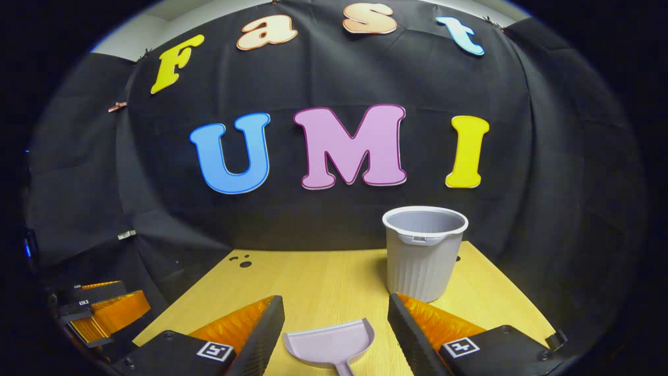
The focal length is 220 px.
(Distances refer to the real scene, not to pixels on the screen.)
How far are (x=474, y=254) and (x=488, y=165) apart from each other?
30.7 cm

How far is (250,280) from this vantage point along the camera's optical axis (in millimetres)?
490

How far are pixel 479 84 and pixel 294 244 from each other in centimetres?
77.3

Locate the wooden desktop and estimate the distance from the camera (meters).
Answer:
(319, 282), 0.479 meters

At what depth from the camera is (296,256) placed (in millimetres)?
608

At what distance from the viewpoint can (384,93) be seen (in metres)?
0.45

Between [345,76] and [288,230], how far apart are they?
1.626 ft

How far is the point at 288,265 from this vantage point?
22.21 inches

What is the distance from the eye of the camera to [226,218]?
0.58 m

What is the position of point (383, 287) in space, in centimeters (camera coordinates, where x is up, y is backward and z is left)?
(-26.2, -43.5, -11.9)

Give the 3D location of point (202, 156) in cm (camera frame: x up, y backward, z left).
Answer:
(11.1, -50.9, 36.9)

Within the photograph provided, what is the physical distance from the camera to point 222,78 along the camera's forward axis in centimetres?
43.9

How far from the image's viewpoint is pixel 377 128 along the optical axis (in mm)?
483

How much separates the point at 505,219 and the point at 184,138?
107.3cm

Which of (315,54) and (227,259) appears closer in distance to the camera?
(315,54)

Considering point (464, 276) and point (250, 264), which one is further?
point (250, 264)

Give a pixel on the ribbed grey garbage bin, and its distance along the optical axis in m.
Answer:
(424, 253), 0.321 m

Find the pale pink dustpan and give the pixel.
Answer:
(332, 348)

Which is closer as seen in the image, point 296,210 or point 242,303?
point 242,303

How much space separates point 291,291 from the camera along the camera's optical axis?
0.45 meters
